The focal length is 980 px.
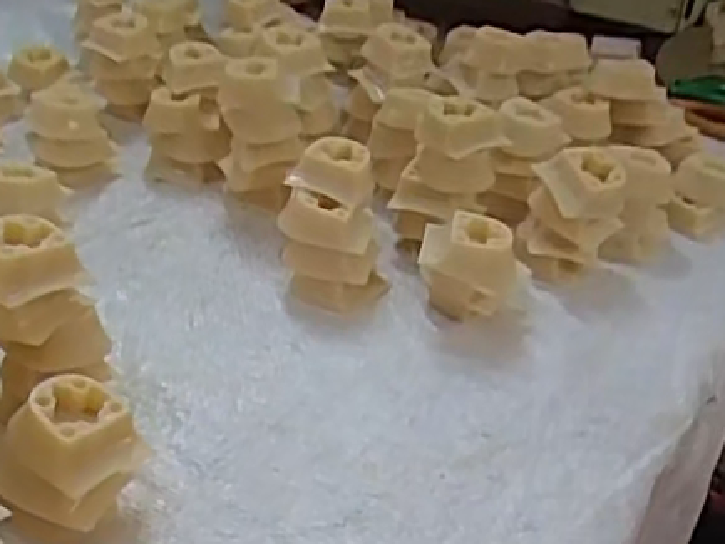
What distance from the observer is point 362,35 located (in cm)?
65.1

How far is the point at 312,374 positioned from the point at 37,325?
0.12 meters

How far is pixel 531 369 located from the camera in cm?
45.2

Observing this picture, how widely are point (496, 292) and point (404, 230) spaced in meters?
0.09

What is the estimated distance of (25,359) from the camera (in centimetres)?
37.0

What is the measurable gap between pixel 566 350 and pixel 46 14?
0.55 m

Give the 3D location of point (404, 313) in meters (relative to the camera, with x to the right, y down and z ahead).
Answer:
(0.021, 0.021, 0.482)

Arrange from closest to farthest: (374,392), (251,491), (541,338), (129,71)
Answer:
(251,491), (374,392), (541,338), (129,71)

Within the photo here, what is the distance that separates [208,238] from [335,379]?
13.6cm

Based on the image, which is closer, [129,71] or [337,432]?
[337,432]

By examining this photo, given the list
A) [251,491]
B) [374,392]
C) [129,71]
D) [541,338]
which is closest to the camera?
[251,491]

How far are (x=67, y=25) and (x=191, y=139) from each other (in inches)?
10.11

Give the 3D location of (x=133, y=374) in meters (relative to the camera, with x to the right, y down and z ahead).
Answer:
(-0.101, 0.045, 0.424)

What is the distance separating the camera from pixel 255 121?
551 mm

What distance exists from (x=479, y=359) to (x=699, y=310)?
0.459 feet

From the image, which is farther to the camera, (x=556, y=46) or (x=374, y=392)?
(x=556, y=46)

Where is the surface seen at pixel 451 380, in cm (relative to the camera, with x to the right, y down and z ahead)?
(4.0, 4.9, 44.1)

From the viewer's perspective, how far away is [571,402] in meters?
0.43

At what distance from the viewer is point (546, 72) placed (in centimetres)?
66.6

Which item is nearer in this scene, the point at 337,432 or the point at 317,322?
the point at 337,432

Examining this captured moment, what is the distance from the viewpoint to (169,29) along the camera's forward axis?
0.68m

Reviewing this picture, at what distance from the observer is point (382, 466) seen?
39.0cm

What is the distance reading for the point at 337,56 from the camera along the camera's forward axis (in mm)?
671
